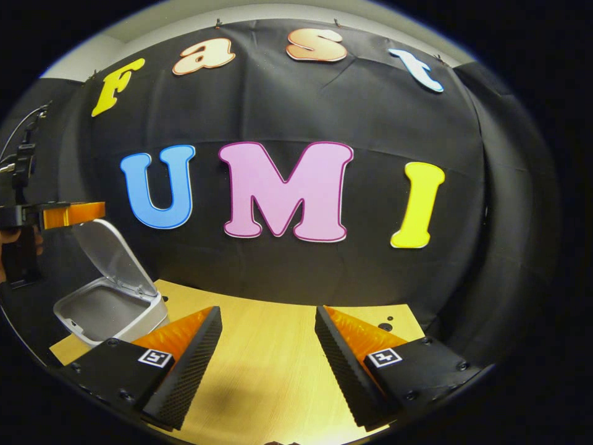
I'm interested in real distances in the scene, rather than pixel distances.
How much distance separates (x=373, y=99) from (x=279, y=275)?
0.704m

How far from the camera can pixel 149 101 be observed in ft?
1.404

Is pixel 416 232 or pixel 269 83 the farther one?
pixel 416 232

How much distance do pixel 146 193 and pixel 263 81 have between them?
565 mm

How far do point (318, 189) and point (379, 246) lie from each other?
28.2cm

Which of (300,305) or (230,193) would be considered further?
(300,305)

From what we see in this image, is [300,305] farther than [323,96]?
Yes

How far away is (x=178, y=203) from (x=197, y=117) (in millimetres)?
315

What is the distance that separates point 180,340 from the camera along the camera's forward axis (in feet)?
0.252

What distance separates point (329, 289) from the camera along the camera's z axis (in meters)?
0.647

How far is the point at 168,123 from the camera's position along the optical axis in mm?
462

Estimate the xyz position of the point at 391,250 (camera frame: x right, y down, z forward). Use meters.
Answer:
(0.313, 0.099, 0.587)

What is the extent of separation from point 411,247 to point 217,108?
0.776 metres

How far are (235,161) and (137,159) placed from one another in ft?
1.206

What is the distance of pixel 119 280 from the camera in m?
0.280

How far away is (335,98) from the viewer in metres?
0.455

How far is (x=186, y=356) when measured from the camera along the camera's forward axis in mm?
62

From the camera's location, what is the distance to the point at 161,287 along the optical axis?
0.670 m

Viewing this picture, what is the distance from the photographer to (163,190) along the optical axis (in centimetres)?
53.2

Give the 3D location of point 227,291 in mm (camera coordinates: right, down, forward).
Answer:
(-257, 300, 677)

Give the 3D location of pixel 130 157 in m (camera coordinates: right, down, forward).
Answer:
(-0.558, -0.270, 0.467)

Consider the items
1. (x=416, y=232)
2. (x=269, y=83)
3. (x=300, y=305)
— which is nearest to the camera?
(x=269, y=83)

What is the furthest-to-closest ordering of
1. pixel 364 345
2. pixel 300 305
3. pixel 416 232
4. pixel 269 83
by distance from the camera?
pixel 300 305 → pixel 416 232 → pixel 269 83 → pixel 364 345
